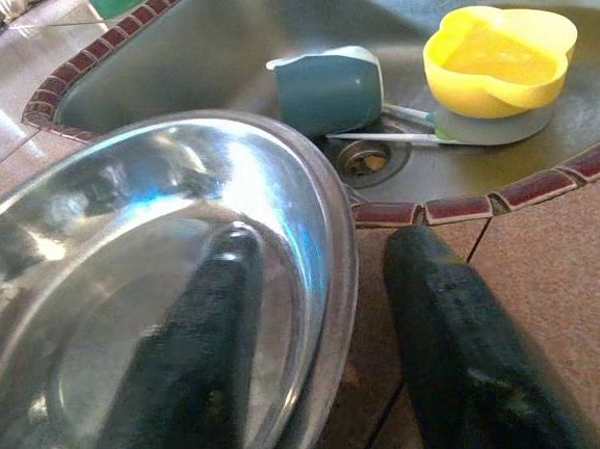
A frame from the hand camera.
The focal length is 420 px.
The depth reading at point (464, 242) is 4 inches.
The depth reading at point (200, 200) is 7 inches.
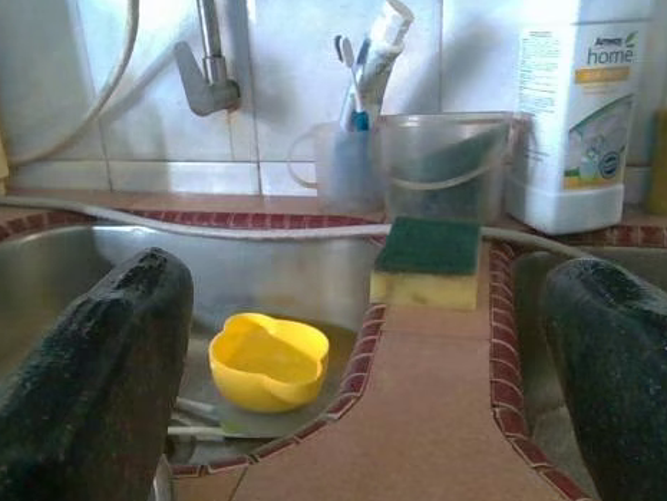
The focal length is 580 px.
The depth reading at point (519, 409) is 11 inches.
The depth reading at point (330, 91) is 23 inches.
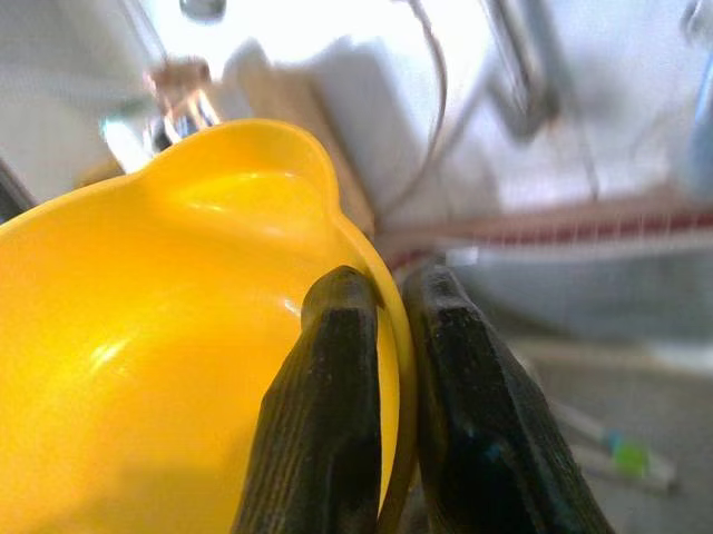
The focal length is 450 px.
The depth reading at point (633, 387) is 17 inches.
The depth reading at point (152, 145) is 29 inches.
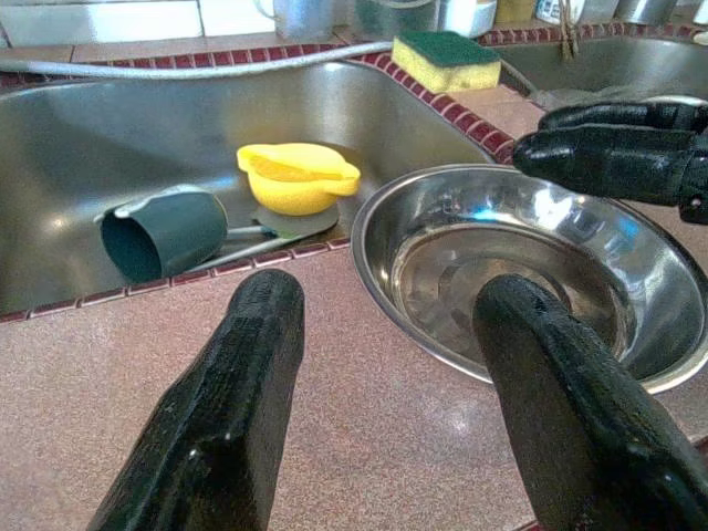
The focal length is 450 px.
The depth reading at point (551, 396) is 3 inches.
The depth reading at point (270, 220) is 19 inches.
